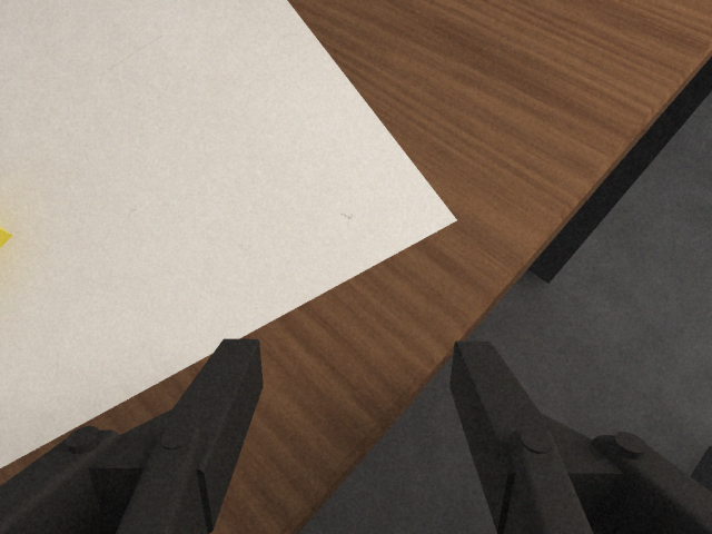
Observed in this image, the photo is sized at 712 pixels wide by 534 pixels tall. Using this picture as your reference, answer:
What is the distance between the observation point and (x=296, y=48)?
0.589 ft

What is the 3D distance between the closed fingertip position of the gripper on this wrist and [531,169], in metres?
0.092

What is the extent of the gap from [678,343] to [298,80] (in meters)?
0.855

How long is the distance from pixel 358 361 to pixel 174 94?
139mm

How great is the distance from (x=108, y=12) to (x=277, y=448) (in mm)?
221

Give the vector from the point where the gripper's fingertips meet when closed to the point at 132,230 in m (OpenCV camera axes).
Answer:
(-0.081, -0.037, 0.046)

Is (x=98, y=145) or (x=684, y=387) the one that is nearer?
(x=98, y=145)

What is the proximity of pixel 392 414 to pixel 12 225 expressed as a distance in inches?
6.16

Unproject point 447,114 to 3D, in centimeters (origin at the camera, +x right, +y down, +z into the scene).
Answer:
(3.4, -5.7, 15.6)

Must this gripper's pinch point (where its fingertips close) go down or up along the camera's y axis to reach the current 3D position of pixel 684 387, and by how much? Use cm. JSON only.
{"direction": "down", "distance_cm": 18.2}

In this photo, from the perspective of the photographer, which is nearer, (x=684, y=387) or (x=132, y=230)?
(x=132, y=230)

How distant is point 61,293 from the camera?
0.143 m

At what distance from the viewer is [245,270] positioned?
0.454ft

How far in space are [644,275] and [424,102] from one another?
83.4 centimetres

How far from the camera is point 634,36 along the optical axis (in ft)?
0.530

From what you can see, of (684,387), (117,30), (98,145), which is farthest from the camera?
(684,387)

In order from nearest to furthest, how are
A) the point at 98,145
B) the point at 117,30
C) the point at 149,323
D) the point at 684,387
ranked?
the point at 149,323
the point at 98,145
the point at 117,30
the point at 684,387

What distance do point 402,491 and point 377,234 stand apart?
26.90 inches

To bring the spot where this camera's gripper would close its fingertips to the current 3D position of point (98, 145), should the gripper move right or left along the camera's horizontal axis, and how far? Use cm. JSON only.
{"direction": "left", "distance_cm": 10.5}

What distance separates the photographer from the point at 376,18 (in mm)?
182

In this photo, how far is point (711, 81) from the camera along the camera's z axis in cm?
37.4

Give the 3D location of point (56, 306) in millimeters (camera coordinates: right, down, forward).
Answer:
(-101, 13, 141)

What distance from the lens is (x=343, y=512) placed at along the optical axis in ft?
2.280

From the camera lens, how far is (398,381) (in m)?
0.119

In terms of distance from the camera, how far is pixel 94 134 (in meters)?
0.172

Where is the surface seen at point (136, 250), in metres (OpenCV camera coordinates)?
(-0.077, -0.006, 0.147)
